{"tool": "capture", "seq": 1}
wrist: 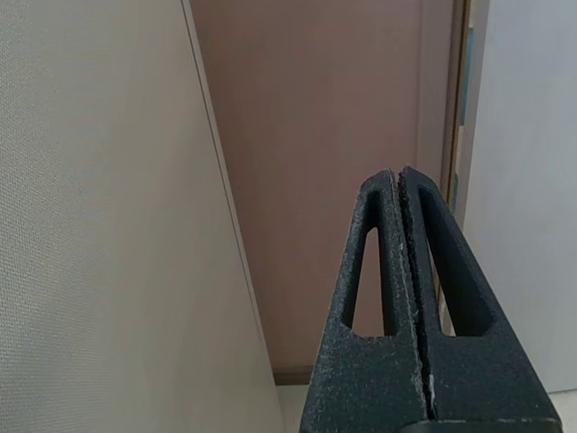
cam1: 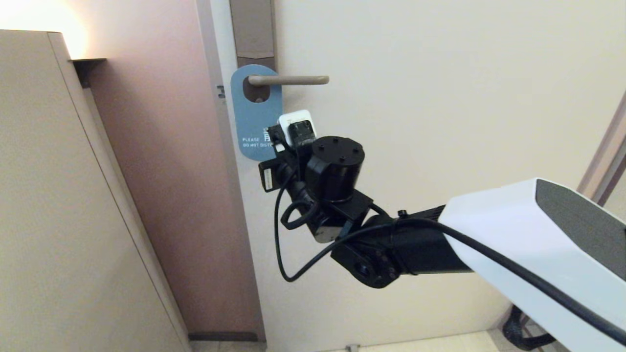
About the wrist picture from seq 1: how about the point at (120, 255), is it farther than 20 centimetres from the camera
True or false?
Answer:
True.
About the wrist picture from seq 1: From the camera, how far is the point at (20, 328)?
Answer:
Close to 22.0 centimetres.
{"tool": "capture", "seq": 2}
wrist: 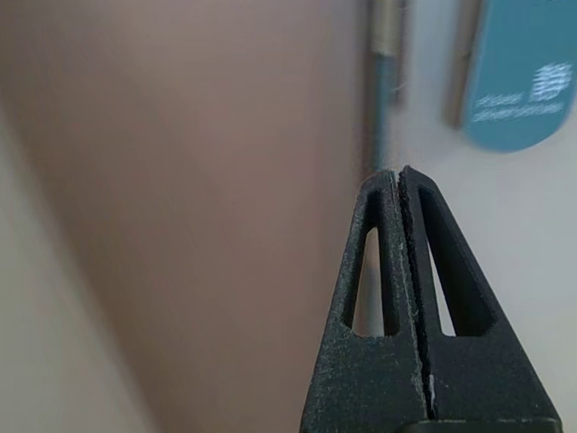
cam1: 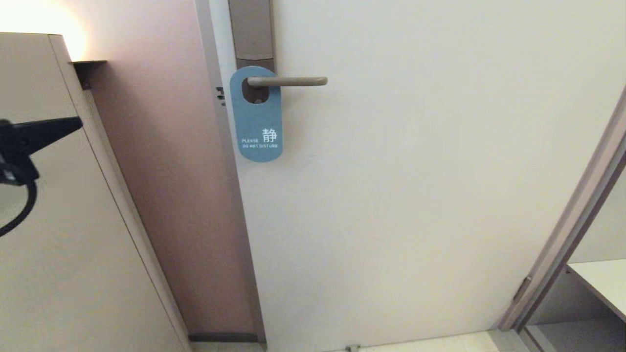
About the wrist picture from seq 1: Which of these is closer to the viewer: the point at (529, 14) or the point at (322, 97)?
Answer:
The point at (529, 14) sits closer.
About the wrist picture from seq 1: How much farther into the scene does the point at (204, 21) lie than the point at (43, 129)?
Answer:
Estimated 34.6 centimetres.
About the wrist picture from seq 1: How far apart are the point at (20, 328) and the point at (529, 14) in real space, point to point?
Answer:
About 50.5 centimetres, straight-line.
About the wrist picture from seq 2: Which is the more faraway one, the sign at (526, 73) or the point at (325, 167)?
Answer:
The point at (325, 167) lies farther out.
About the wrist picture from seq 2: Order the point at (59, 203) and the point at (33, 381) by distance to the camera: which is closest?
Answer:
the point at (33, 381)
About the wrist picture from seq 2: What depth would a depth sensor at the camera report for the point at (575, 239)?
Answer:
It's about 55.7 centimetres away.
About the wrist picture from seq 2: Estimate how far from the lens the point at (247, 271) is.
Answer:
Around 61.9 centimetres.
